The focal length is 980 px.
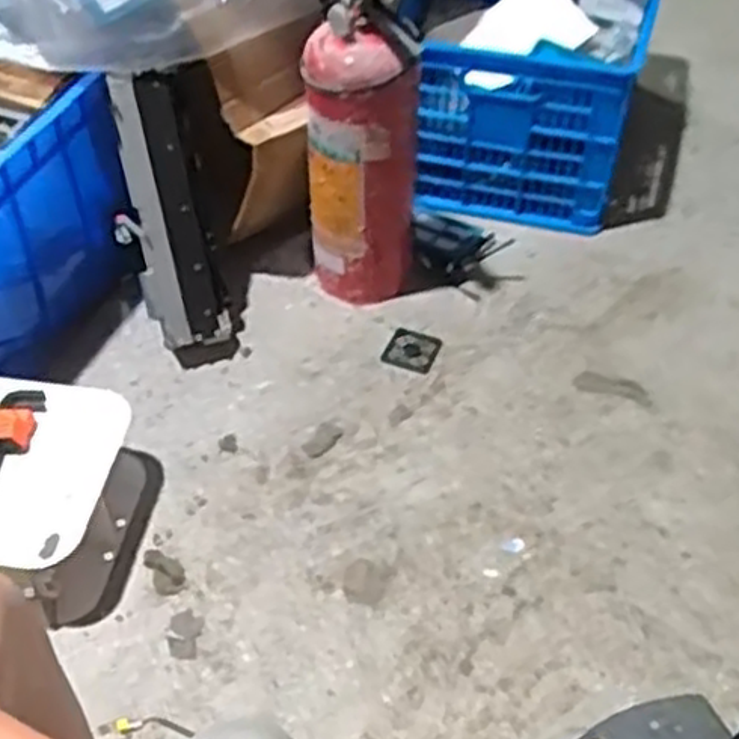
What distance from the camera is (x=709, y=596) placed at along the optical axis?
1058 mm

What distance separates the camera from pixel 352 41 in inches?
44.54

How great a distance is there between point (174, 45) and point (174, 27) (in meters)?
0.02

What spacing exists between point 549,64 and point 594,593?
705mm

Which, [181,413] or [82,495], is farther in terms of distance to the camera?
[181,413]

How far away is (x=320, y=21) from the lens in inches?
46.08

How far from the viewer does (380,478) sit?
45.94 inches

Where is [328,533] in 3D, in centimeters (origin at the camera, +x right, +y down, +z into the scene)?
(-4.7, 18.5, 110.0)

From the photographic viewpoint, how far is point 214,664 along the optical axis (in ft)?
3.22

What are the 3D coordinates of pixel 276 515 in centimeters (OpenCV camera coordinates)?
(-10.6, 16.7, 111.2)

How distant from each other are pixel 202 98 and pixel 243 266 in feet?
0.88

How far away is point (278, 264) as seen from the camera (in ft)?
4.90

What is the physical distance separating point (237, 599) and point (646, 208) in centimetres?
87.4

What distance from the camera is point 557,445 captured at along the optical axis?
1.21m

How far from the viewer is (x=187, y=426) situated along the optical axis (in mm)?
1221

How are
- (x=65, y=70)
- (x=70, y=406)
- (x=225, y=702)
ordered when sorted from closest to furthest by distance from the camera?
(x=225, y=702) < (x=70, y=406) < (x=65, y=70)

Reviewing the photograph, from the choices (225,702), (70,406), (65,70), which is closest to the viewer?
(225,702)

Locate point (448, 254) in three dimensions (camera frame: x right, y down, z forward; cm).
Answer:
(11.4, -16.6, 143.0)

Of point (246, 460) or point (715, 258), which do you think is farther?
point (715, 258)

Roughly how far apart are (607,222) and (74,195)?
78.1 cm

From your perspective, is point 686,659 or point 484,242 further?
point 484,242

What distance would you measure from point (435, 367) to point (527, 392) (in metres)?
0.13

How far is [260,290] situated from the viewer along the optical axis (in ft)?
4.59
